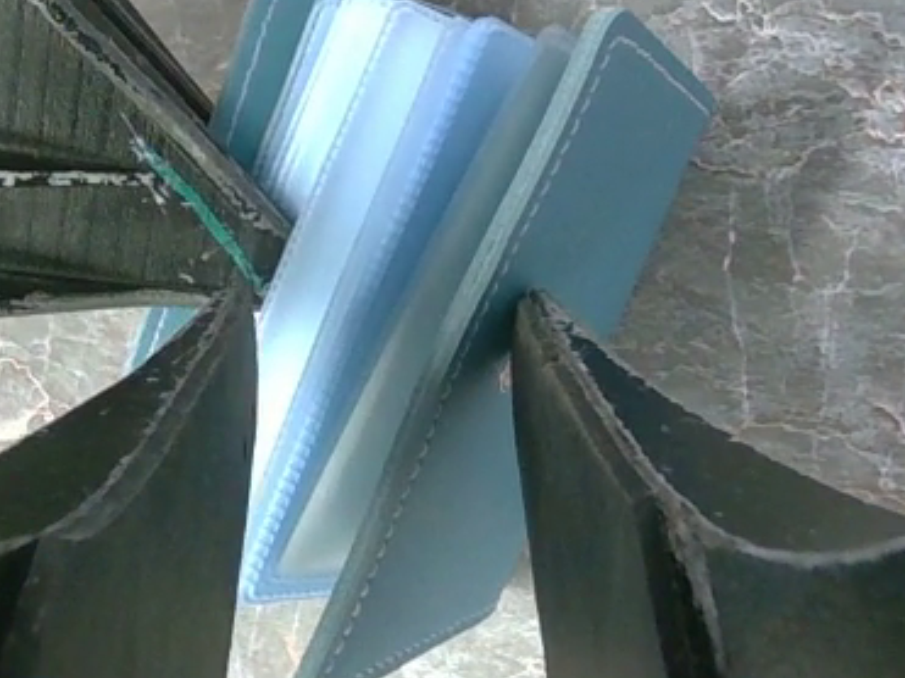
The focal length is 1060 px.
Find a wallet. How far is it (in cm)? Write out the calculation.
Position in the image: (467, 149)
Edge pixels: (301, 596), (493, 20)
Size in the image = sqrt((493 - 301)**2 + (596 - 20)**2) = 607 px
Real size ~ 9.1 cm
Depth = focal length * real size / size in the image = 1060 * 9.1 / 607 = 15.9 cm
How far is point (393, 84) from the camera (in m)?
0.154
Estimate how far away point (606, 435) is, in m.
0.092
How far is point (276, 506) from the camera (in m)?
0.155
